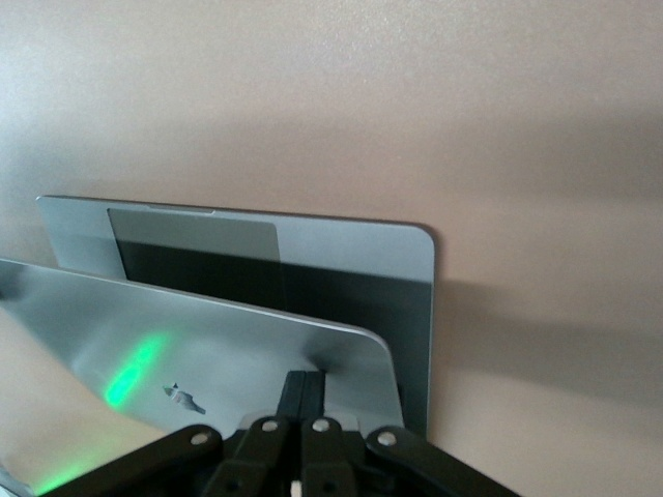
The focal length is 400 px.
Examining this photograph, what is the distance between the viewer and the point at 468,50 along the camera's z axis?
0.508 ft

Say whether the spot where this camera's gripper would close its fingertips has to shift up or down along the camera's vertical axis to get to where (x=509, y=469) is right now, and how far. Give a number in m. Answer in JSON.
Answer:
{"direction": "down", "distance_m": 0.064}

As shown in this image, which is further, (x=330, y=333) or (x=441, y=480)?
(x=330, y=333)

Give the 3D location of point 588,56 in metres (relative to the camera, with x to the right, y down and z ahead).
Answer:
(0.090, -0.069, 0.141)

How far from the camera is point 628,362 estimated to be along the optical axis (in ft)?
0.573

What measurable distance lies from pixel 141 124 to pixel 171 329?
130 mm

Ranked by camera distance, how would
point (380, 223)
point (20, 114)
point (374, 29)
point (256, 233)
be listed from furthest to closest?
point (20, 114) → point (256, 233) → point (380, 223) → point (374, 29)

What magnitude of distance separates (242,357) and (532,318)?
0.133 metres

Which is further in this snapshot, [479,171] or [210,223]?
[210,223]

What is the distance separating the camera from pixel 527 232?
0.172 m

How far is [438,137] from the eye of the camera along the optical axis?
0.172 metres

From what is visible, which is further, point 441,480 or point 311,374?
point 311,374

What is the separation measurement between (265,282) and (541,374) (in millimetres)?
152

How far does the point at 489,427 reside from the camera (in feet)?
0.714

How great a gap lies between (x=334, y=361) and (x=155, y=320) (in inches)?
3.46

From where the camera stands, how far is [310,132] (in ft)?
0.640

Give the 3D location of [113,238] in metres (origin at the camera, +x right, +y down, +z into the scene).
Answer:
(-0.155, -0.008, 0.279)

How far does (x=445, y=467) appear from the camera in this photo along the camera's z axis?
97mm

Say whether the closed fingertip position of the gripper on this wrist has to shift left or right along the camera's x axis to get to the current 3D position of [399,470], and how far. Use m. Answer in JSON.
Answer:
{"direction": "right", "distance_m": 0.027}

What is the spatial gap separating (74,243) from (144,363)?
0.141 metres

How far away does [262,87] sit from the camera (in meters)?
0.197

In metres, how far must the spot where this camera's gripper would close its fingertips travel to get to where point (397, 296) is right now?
0.068

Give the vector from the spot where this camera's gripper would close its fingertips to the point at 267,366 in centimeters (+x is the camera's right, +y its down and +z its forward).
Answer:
(-1.8, -1.0, 0.9)

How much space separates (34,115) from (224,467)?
292 millimetres

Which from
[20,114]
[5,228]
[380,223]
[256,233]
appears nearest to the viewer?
[380,223]

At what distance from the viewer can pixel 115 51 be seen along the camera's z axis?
0.225m

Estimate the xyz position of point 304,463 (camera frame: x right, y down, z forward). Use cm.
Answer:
(-0.7, 5.2, 9.7)
